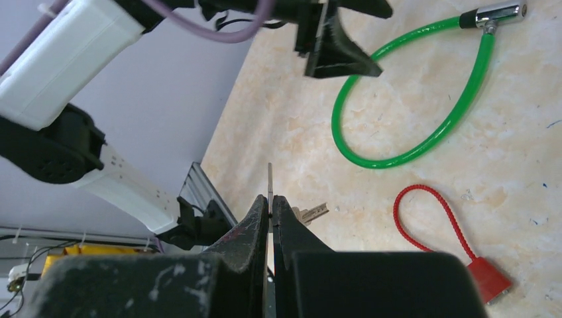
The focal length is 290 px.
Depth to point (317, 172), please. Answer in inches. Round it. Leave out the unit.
19
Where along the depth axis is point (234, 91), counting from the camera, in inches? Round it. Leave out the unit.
31
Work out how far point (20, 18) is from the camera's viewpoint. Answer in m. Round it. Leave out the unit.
0.57
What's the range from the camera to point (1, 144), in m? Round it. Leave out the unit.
0.32
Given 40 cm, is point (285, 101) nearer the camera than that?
No.
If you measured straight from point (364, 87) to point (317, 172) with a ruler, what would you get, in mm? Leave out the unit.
153
